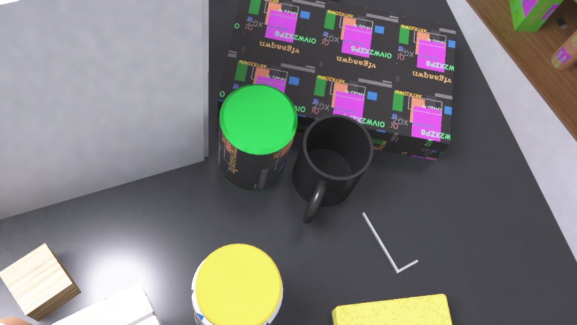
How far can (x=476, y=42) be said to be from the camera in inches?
62.48

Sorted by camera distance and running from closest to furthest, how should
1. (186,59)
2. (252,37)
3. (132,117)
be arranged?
(186,59) → (132,117) → (252,37)

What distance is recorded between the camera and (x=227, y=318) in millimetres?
492

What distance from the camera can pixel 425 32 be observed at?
28.33 inches

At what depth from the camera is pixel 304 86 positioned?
2.212ft

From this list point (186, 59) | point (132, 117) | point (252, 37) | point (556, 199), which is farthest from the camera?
point (556, 199)

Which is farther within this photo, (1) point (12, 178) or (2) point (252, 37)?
(2) point (252, 37)

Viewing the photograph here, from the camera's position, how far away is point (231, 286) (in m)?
0.502

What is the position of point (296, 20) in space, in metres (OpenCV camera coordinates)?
(0.009, -0.160, 0.705)

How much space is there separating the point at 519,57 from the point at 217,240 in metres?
1.181

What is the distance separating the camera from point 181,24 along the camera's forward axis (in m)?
0.433

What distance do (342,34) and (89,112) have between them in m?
0.319

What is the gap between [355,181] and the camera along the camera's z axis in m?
0.620

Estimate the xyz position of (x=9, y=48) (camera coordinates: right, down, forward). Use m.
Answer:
(-0.175, -0.071, 0.392)

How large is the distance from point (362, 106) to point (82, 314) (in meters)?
0.370

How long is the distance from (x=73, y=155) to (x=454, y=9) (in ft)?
4.229

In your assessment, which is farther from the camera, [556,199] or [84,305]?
[556,199]

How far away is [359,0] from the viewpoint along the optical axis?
784 millimetres

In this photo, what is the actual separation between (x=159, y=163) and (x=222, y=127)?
102 millimetres

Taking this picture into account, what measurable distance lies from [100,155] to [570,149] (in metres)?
1.260

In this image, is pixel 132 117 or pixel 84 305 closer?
pixel 132 117

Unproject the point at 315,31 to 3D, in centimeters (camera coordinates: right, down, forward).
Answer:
(3.1, -14.7, 70.2)

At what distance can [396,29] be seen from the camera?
0.716 m
